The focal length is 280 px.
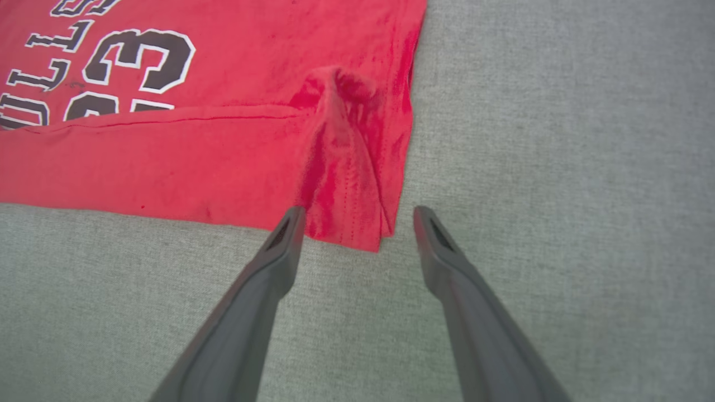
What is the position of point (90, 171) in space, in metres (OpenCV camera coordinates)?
(-0.164, -0.016, 0.163)

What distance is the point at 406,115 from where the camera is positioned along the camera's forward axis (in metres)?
0.146

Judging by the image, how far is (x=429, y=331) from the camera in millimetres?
132

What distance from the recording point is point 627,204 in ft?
0.429

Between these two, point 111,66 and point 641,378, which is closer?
point 641,378

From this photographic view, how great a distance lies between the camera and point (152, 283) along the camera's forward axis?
15.3 centimetres

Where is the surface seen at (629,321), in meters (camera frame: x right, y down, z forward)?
(0.130, 0.059, 0.122)

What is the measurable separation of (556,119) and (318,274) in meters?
0.149

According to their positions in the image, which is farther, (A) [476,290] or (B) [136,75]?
(B) [136,75]

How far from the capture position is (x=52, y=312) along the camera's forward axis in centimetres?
16.2

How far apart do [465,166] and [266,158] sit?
105 millimetres

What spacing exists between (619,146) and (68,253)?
1.062ft

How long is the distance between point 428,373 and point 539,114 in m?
0.144

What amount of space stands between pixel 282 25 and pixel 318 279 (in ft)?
0.498

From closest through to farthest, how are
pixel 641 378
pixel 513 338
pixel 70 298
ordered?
pixel 513 338 < pixel 641 378 < pixel 70 298

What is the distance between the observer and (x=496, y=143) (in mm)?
142

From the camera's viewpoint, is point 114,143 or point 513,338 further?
point 114,143

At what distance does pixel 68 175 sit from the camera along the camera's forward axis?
16.6 centimetres

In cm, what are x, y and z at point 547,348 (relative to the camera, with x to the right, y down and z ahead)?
(9.1, 7.1, 12.5)

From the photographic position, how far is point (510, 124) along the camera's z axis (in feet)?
0.469

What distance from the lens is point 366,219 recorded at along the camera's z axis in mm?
138

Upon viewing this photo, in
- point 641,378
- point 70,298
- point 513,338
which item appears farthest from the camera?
point 70,298

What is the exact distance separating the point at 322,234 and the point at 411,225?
4.6 cm
